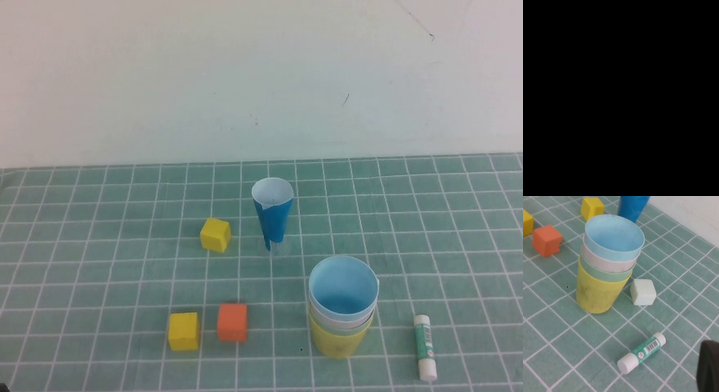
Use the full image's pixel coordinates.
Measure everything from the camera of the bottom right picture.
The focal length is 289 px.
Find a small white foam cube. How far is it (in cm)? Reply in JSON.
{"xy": [643, 291], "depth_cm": 49.8}
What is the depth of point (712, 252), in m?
0.671
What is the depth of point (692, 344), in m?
0.485
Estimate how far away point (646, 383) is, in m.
0.420
